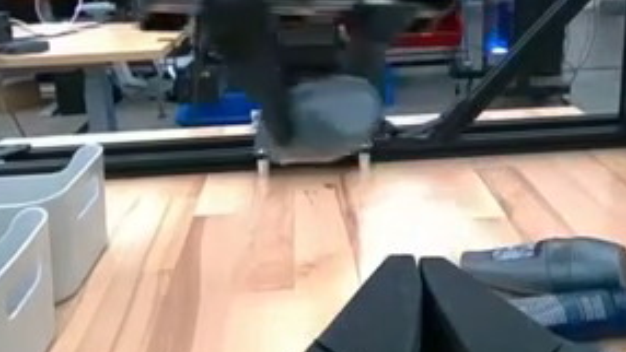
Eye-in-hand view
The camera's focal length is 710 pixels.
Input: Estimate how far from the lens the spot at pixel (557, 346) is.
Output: 7.2 cm.
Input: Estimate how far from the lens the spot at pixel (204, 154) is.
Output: 78.7 cm.
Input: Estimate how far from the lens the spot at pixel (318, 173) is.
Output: 74.5 cm.
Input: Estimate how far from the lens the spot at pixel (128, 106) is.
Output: 361.1 cm.
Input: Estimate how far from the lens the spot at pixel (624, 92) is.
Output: 75.3 cm.
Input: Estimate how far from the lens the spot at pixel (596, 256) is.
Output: 43.5 cm.
